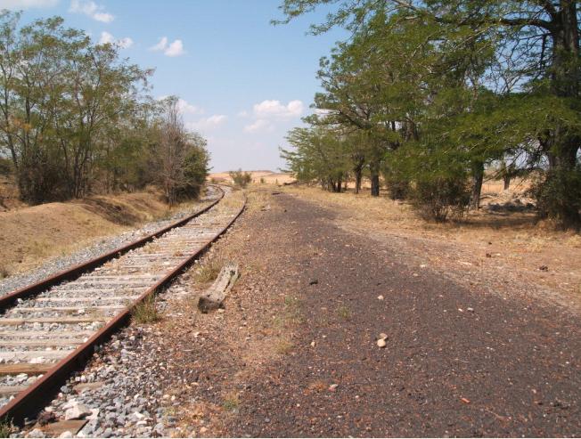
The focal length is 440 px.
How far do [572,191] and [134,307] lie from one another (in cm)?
1146

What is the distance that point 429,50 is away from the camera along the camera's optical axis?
13.6 metres

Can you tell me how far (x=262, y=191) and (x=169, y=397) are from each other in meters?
39.6

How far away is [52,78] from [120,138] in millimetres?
4454

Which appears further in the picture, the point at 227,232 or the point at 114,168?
the point at 114,168

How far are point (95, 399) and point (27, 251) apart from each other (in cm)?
1112

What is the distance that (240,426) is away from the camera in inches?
137

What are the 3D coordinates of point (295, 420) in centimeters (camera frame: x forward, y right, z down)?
(353, 4, 161)

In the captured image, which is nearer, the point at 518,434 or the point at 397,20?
the point at 518,434

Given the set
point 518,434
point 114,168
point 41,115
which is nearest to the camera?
point 518,434

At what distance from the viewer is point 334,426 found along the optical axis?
11.2ft

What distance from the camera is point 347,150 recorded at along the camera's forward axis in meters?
34.9

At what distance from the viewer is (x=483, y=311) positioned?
5.74 m

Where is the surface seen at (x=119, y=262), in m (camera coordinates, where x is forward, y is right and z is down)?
(9.70, -3.75, 0.94)

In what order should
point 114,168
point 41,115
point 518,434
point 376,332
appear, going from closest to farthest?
point 518,434 → point 376,332 → point 41,115 → point 114,168

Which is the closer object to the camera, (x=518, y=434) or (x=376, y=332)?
(x=518, y=434)

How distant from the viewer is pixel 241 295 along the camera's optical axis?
7023 mm

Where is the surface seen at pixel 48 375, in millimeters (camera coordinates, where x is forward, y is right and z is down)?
(4012, -2203, 1420)

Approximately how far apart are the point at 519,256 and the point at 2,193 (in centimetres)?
2167

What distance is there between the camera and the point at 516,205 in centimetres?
2200

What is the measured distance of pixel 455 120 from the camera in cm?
1304

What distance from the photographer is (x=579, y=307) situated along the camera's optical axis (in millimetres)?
5949

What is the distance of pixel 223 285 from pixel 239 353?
2329 millimetres
